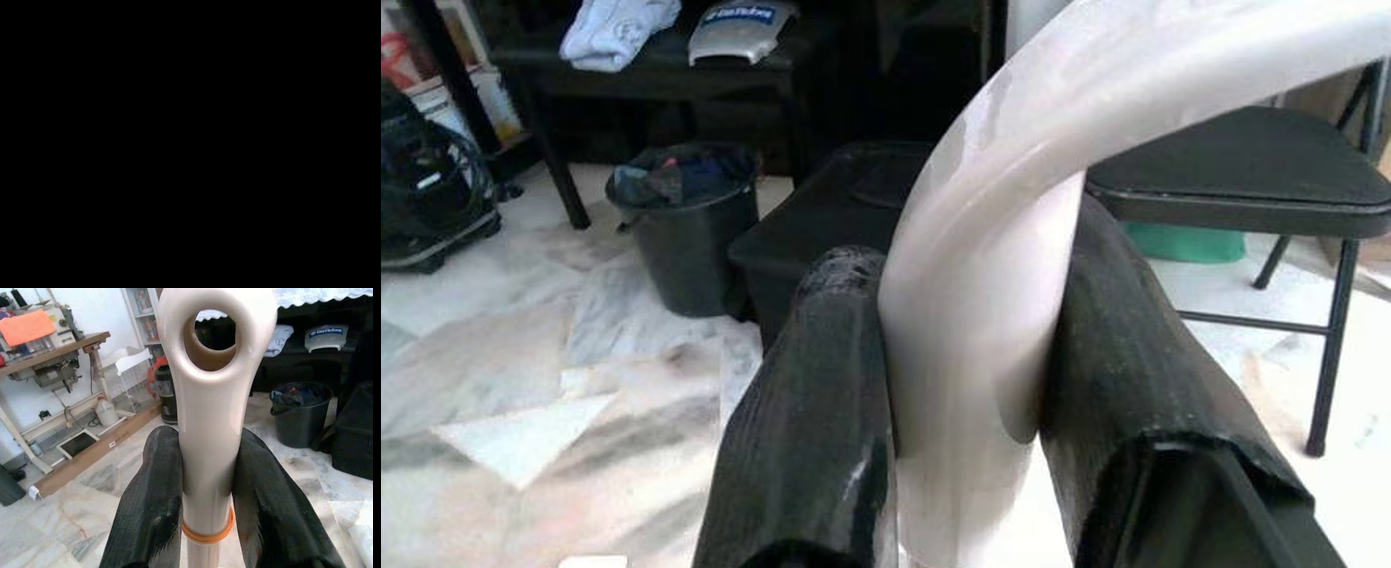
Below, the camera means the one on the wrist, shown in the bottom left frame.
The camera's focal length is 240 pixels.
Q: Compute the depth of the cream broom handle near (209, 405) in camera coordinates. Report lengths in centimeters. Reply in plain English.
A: The cream broom handle near (209, 405) has a depth from the camera of 6.6 centimeters.
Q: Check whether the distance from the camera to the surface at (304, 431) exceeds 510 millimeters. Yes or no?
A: yes
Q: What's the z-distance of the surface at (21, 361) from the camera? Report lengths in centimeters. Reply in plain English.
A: From the viewpoint of this photo, the surface at (21, 361) is 128.3 centimeters away.
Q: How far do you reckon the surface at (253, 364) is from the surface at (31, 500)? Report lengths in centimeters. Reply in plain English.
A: The actual distance between the surface at (253, 364) and the surface at (31, 500) is close to 164.2 centimeters.
